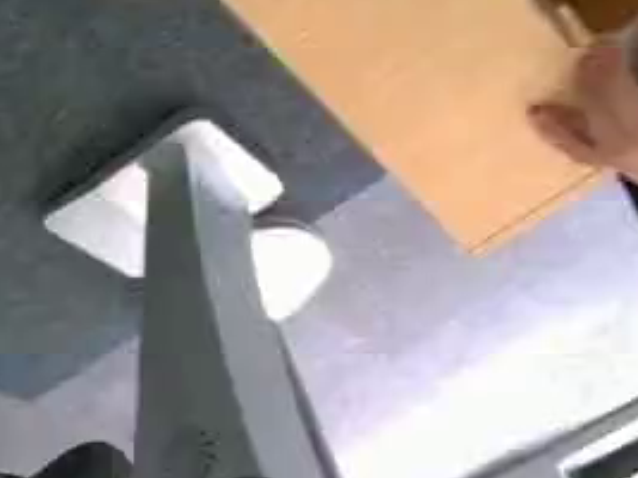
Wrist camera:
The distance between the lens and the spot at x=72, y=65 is 1.5m.
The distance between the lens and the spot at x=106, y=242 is 1.8m.
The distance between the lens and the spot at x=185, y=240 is 1.6m.
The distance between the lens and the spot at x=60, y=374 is 2.1m.
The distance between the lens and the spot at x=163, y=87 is 1.6m.
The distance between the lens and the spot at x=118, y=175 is 1.7m.
